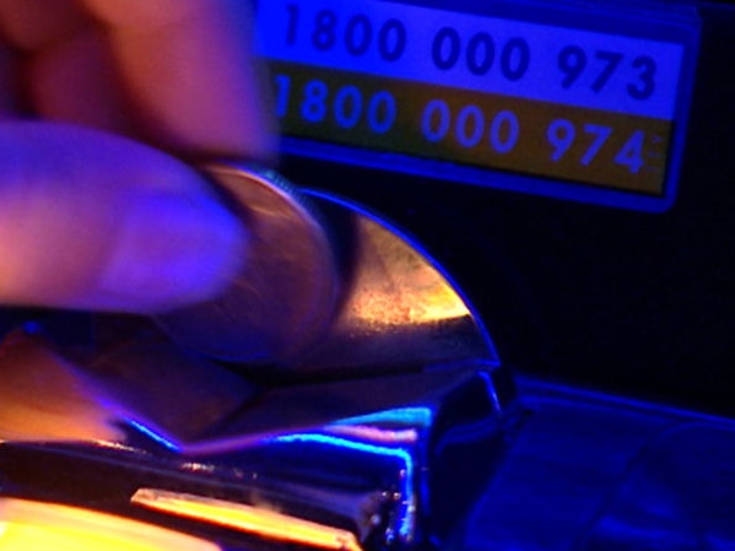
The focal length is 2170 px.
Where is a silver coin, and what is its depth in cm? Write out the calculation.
Location: (265, 280)
Endpoints: (246, 361), (287, 184)
Size in the image = sqrt((287 - 246)^2 + (361 - 184)^2) = 182 px
True size: about 2.4 cm
Depth = focal length * true size / size in the image = 2170 * 2.4 / 182 = 28.6 cm
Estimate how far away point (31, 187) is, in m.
0.25
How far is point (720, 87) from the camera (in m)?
0.30
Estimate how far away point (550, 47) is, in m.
0.30
